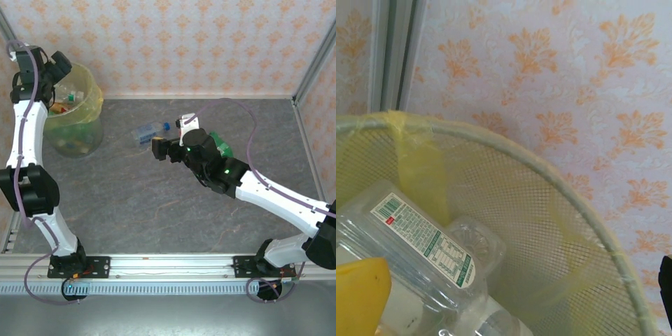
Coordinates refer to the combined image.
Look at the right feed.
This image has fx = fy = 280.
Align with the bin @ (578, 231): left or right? Right
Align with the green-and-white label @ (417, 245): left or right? Left
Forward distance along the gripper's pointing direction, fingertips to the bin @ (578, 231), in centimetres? 9.2 centimetres
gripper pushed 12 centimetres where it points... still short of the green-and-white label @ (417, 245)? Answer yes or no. No
